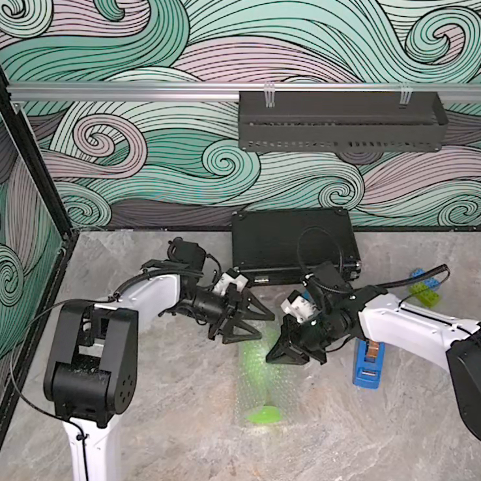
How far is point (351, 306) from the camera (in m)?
0.718
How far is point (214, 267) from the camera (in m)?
0.901
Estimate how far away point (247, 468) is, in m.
0.850
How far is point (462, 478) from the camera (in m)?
0.839
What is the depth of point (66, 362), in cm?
56.0
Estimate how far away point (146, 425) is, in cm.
90.6
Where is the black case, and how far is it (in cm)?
(295, 252), 81.8 cm
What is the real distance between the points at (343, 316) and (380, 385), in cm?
30.1
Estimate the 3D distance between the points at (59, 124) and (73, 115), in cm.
4.4
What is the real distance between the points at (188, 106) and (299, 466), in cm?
76.6
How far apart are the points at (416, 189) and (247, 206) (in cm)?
43.3
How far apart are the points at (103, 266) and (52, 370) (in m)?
0.637
